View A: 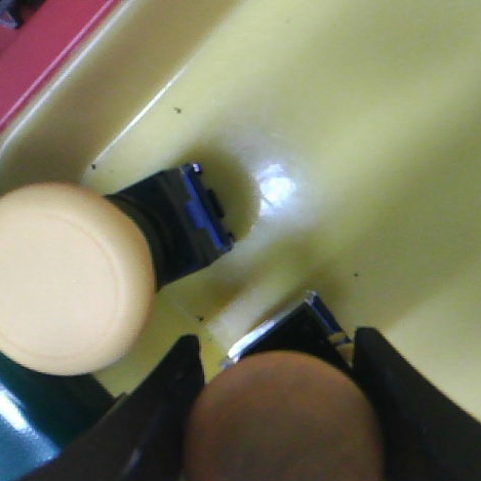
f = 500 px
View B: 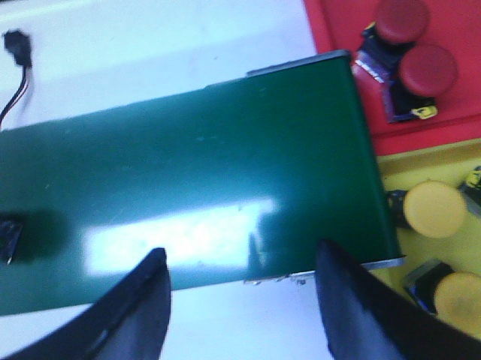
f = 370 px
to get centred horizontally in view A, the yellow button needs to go right.
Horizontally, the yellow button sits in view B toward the right.
